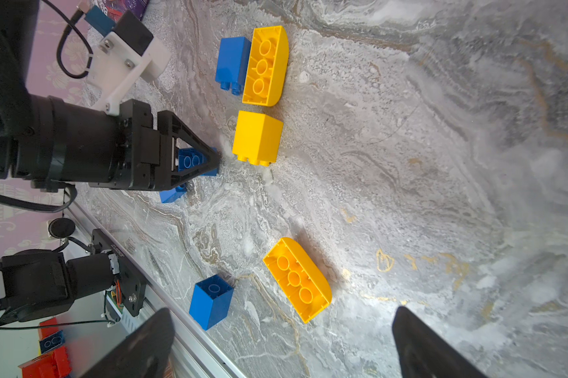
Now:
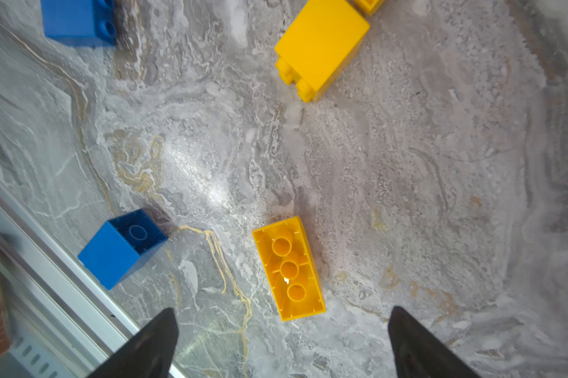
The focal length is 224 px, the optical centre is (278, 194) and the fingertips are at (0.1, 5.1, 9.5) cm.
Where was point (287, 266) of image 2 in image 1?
[293, 276]
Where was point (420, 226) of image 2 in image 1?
[383, 204]
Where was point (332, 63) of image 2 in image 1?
[257, 142]
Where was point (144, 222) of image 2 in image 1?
[218, 281]
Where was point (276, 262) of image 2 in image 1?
[285, 276]
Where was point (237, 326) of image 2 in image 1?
[293, 347]
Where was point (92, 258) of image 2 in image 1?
[194, 311]
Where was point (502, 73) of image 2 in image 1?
[373, 72]
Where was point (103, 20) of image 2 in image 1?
[178, 183]
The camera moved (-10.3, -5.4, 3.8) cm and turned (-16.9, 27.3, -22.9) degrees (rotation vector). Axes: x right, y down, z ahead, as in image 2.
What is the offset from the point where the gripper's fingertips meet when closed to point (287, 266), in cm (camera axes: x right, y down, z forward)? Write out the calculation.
In image 1: (293, 276)
Lens distortion: small
Corrected for the turn = (293, 276) rotated by (16.9, -27.3, 22.9) degrees = (163, 189)
Parallax in x = 163 - 287 = -124 px
Pixels from centre = 163 - 278 = -115 px
Depth = (focal length × move right - pixels from centre × move ahead) / parallax = (224 × (-10.3) - (-115) × 3.8) / (-124) = (-2307.2 - (-437)) / (-124) = -1870.2 / (-124) = 15.1 cm
Right of the camera ≈ 0.6 cm
Down from the camera ≈ 4.6 cm
Offset = (right, down, depth) - fingertips = (0.6, 4.6, 15.1) - (0.1, 5.1, 9.5) = (0.5, -0.5, 5.6) cm
Between the fingers? no
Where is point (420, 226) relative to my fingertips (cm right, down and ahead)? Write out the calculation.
In image 1: (383, 204)
Lens distortion: small
Corrected for the turn = (383, 204) rotated by (16.9, -27.3, 22.9) degrees = (274, 156)
Parallax in x = 274 - 420 = -146 px
Pixels from centre = 274 - 278 = -4 px
Depth = (focal length × move right - pixels from centre × move ahead) / parallax = (224 × (-10.3) - (-4) × 3.8) / (-146) = (-2307.2 - (-15.2)) / (-146) = -2292 / (-146) = 15.7 cm
Right of the camera ≈ 9.9 cm
Down from the camera ≈ 2.1 cm
Offset = (right, down, depth) - fingertips = (9.9, 2.1, 15.7) - (0.1, 5.1, 9.5) = (9.8, -3.0, 6.2) cm
Between the fingers? no
